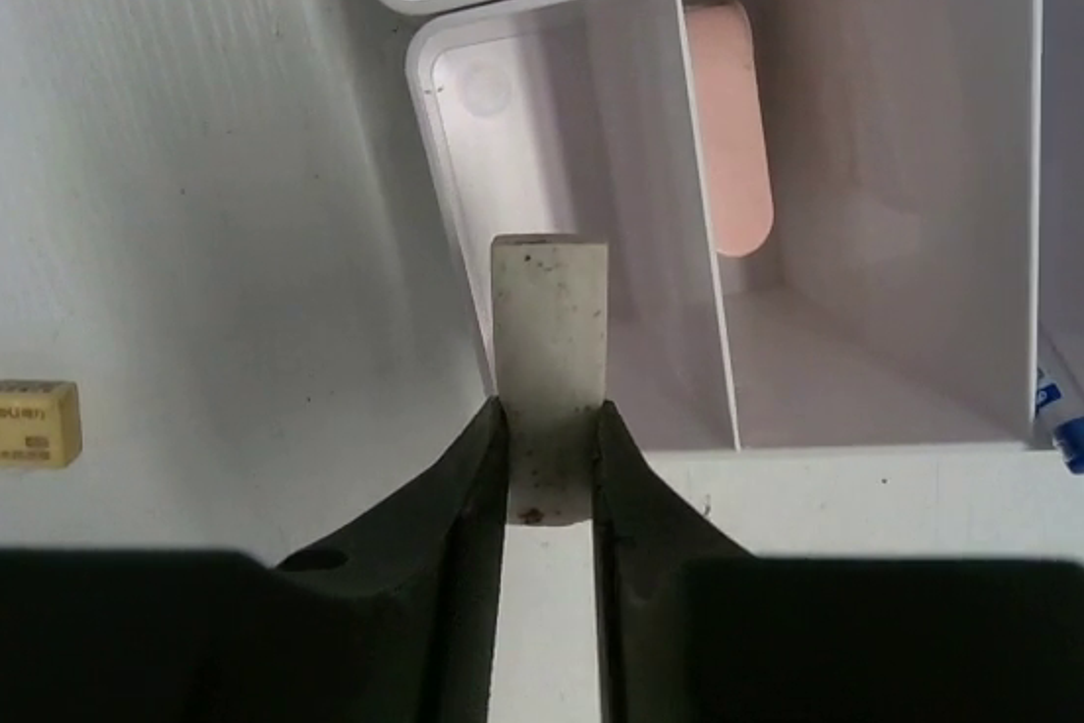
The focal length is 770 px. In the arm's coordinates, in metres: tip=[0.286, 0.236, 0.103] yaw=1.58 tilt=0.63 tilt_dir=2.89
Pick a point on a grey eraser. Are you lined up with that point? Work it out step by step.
Grey eraser: pixel (546, 333)
Where the gripper would land if lowered vertically: (553, 417)
Offset right in the picture ≈ -0.002 m
Offset up in the picture ≈ 0.019 m
Picture right, in the arm's axes = (cos(yaw), sin(yaw)) = (cos(1.58), sin(1.58)) = (-0.009, 1.000)
Picture up, in the arm's axes = (-sin(yaw), cos(yaw)) = (-1.000, -0.009)
Move = offset right × picture right + offset up × picture up = -0.002 × (-0.009, 1.000) + 0.019 × (-1.000, -0.009) = (-0.019, -0.002) m
New position = tip + move = (0.286, 0.236) + (-0.019, -0.002) = (0.267, 0.234) m
Length of the move = √((-0.019)² + (-0.002)²) = 0.019 m
Lined up (within 0.02 m)? 0.019 < 0.02, so yes
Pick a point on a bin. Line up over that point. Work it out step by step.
Bin: pixel (878, 303)
Where the gripper would land if lowered vertically: (553, 417)
Offset right in the picture ≈ 0.083 m
Offset up in the picture ≈ 0.012 m
Picture right, in the arm's axes = (cos(yaw), sin(yaw)) = (cos(1.58), sin(1.58)) = (-0.009, 1.000)
Picture up, in the arm's axes = (-sin(yaw), cos(yaw)) = (-1.000, -0.009)
Move = offset right × picture right + offset up × picture up = 0.083 × (-0.009, 1.000) + 0.012 × (-1.000, -0.009) = (-0.013, 0.083) m
New position = tip + move = (0.286, 0.236) + (-0.013, 0.083) = (0.273, 0.319) m
Length of the move = √((-0.013)² + 0.083²) = 0.084 m
Lined up to begin with (within 0.02 m)? 0.084 ≥ 0.02, so no
